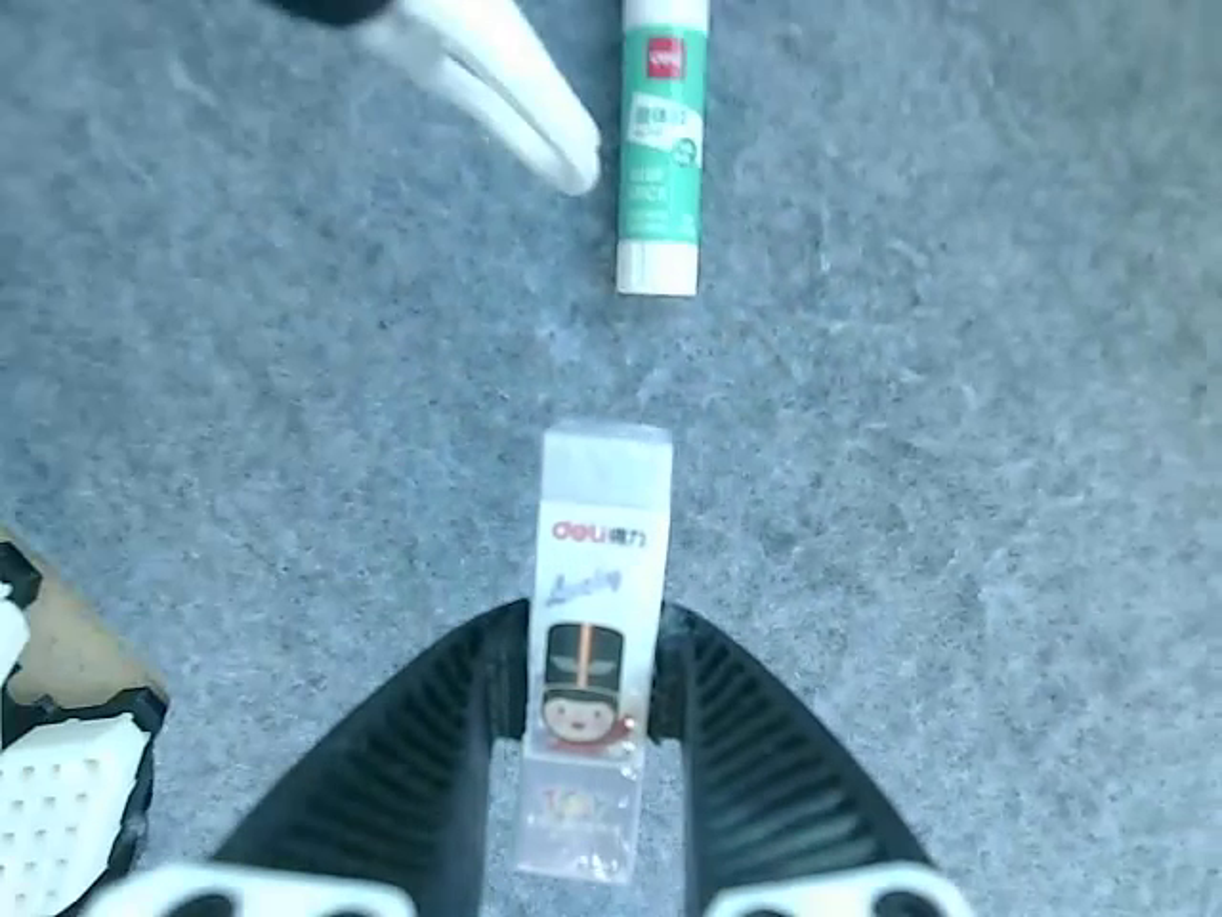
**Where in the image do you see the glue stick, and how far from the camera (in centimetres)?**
<663, 155>, 20.6 cm

